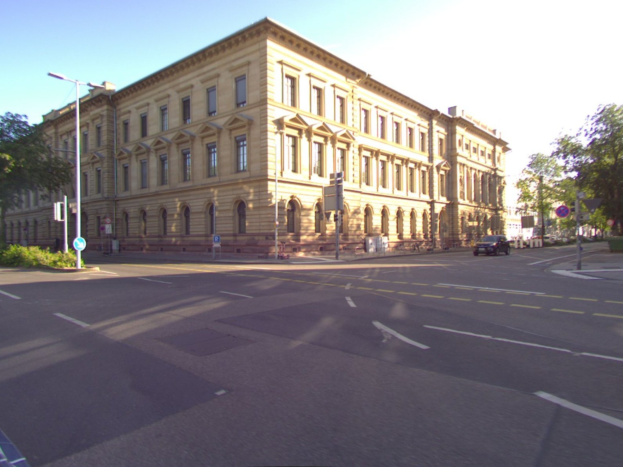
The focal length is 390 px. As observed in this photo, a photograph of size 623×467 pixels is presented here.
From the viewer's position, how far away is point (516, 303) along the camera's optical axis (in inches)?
335

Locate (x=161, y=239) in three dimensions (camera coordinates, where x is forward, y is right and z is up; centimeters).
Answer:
(3601, -1421, -51)

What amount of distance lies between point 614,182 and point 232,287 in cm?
4167

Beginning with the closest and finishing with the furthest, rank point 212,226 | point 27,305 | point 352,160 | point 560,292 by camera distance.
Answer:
point 27,305 → point 560,292 → point 212,226 → point 352,160

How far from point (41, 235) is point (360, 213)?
45.6m

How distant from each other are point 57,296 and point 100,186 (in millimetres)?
35256

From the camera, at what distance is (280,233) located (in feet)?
93.0

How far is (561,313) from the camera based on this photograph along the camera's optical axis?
7.27 m

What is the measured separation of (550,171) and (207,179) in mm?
52873

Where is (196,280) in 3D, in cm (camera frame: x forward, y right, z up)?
(1341, -404, -159)

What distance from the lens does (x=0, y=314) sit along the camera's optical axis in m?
7.48

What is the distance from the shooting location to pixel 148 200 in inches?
1446

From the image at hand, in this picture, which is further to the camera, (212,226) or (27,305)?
(212,226)

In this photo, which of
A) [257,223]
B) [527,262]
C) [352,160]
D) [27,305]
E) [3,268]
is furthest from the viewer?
[352,160]

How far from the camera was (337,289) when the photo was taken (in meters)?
10.8

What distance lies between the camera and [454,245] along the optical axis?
166ft

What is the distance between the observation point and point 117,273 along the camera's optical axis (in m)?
16.3

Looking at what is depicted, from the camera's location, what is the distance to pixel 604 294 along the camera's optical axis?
995cm

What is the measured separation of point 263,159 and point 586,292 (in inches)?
844

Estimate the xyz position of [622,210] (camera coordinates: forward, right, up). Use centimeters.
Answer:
(3822, 2945, 210)

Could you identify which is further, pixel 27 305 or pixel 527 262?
pixel 527 262

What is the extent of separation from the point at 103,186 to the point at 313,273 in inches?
1314

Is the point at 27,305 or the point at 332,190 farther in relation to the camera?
the point at 332,190
